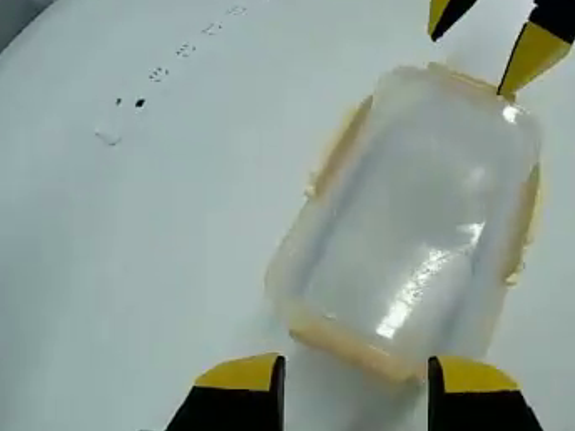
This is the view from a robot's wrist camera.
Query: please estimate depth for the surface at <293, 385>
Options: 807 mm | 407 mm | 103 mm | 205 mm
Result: 205 mm
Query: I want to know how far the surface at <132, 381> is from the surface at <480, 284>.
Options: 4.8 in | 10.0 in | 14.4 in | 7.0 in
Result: 10.0 in
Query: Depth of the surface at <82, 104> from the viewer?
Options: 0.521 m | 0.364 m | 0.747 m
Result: 0.364 m
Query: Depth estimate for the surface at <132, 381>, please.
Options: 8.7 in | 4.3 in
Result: 8.7 in
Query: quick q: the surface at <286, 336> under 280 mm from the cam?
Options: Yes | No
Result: Yes
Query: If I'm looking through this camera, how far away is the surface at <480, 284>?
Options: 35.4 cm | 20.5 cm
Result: 20.5 cm
